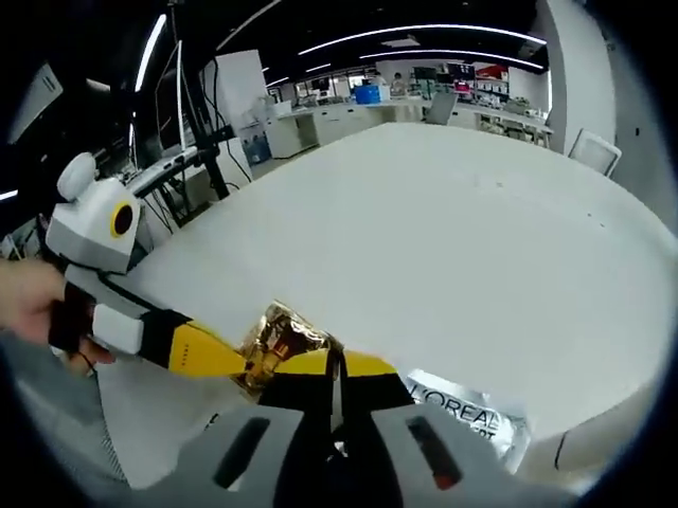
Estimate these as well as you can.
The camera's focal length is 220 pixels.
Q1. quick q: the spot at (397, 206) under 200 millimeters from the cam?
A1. No.

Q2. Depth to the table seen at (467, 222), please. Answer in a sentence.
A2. I'd estimate 225 millimeters.

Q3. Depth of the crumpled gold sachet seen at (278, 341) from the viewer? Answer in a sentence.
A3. The camera is 124 millimeters from the crumpled gold sachet seen at (278, 341).

